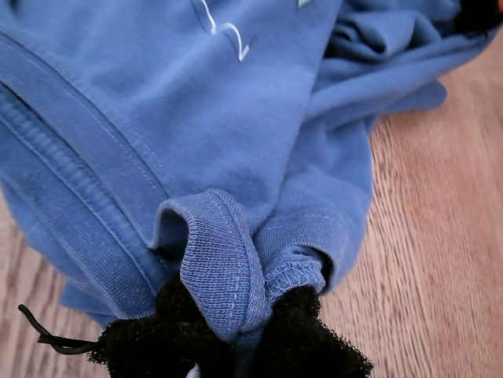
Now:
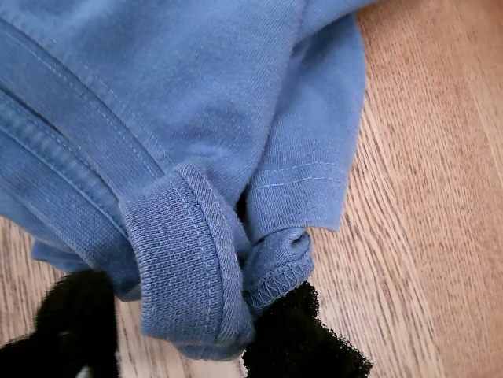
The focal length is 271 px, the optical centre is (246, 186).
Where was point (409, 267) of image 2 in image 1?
out of view
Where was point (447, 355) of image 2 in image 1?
out of view
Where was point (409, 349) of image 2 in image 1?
out of view
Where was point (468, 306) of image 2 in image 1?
out of view
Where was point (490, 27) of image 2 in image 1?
out of view
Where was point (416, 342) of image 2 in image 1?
out of view
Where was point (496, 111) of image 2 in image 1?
out of view
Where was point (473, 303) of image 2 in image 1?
out of view
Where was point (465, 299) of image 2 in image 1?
out of view
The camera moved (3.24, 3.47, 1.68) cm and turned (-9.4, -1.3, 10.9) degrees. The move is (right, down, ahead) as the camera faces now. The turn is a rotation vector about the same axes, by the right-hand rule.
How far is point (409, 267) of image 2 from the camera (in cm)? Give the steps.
Match in image 1: out of view, so can't triangulate
Depth by eye ≈ 13.7 cm
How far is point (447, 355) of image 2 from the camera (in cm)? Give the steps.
Match in image 1: out of view, so can't triangulate
Depth by eye ≈ 13.3 cm
